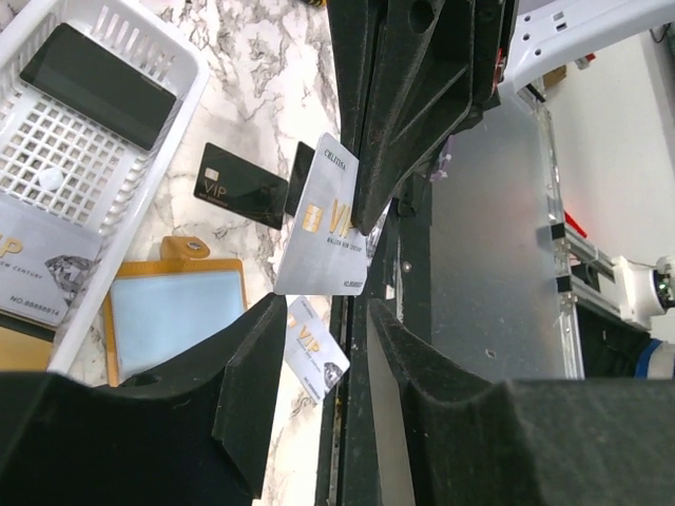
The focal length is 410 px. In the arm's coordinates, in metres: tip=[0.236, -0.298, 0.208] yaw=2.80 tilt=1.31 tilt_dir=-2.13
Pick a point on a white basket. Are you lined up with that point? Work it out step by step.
White basket: at (107, 192)
Going straight down, the gripper lands at: (163, 357)
Offset right in the picture ~ -0.054 m
Offset up in the picture ~ 0.108 m
Picture right, in the arm's axes = (cos(yaw), sin(yaw)) = (cos(2.80), sin(2.80)) = (-0.942, 0.335)
Picture up, in the arm's axes = (-sin(yaw), cos(yaw)) = (-0.335, -0.942)
Move = offset right * picture right + offset up * picture up = -0.054 * (-0.942, 0.335) + 0.108 * (-0.335, -0.942) = (0.015, -0.120) m
Target = tip + move = (0.236, -0.298) + (0.015, -0.120) = (0.251, -0.418) m
Length of the move = sqrt(0.015**2 + (-0.120)**2) = 0.121 m
Lined up (within 0.02 m)? 0.121 >= 0.02, so no
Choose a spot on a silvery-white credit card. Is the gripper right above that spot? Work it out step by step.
Silvery-white credit card: at (312, 353)
Going straight down, the gripper lands at: (163, 357)
Offset right in the picture ~ 0.135 m
Offset up in the picture ~ 0.015 m
Picture right, in the arm's axes = (cos(yaw), sin(yaw)) = (cos(2.80), sin(2.80)) = (-0.942, 0.335)
Picture up, in the arm's axes = (-sin(yaw), cos(yaw)) = (-0.335, -0.942)
Move = offset right * picture right + offset up * picture up = 0.135 * (-0.942, 0.335) + 0.015 * (-0.335, -0.942) = (-0.132, 0.031) m
Target = tip + move = (0.236, -0.298) + (-0.132, 0.031) = (0.104, -0.267) m
Length of the move = sqrt((-0.132)**2 + 0.031**2) = 0.136 m
Lined up (within 0.02 m)? 0.136 >= 0.02, so no
